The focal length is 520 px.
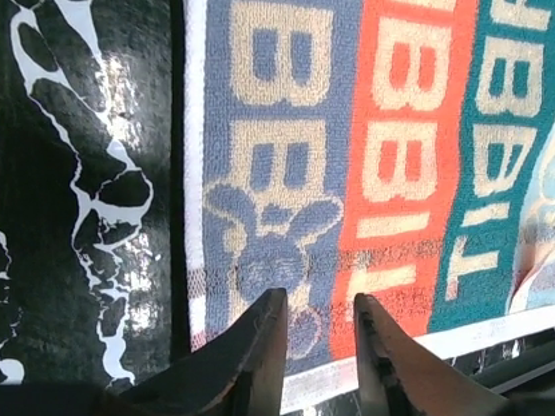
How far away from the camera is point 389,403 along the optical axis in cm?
7.0

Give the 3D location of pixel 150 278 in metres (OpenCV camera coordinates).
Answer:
(-0.046, 0.026, 0.196)

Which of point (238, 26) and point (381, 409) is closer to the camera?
point (381, 409)

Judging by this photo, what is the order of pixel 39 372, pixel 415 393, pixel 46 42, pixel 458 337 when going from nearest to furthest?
pixel 415 393, pixel 46 42, pixel 39 372, pixel 458 337

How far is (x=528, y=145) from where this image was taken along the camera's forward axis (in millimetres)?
262

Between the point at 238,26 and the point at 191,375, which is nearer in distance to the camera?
the point at 191,375

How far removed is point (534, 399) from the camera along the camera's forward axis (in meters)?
0.032

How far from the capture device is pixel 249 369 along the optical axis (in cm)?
8.5

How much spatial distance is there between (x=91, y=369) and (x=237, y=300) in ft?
0.191

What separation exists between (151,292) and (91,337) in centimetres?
2.6

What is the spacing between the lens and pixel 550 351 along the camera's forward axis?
0.346 meters

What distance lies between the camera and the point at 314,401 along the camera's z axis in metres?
0.238

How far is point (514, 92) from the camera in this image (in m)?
0.247

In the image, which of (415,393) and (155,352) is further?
(155,352)

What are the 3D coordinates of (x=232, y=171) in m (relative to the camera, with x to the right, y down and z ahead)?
(-0.016, -0.013, 0.189)

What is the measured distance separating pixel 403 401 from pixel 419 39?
0.584ft

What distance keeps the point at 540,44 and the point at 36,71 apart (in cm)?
21.9

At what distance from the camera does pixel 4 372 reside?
180mm

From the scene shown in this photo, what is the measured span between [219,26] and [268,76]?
0.023m

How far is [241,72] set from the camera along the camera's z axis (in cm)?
18.2

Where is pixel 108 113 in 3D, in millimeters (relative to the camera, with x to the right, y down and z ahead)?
(-54, -30, 175)

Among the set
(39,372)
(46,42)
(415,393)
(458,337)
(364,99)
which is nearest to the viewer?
(415,393)

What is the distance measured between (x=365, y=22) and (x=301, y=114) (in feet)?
0.143
